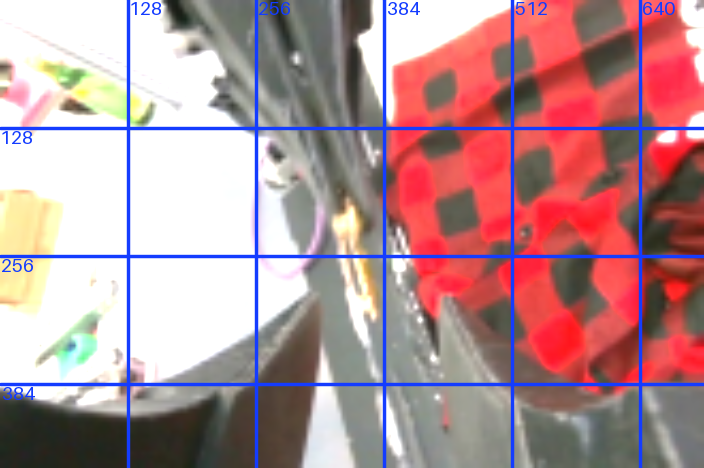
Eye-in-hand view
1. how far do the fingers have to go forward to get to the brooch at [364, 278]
0.6 cm.
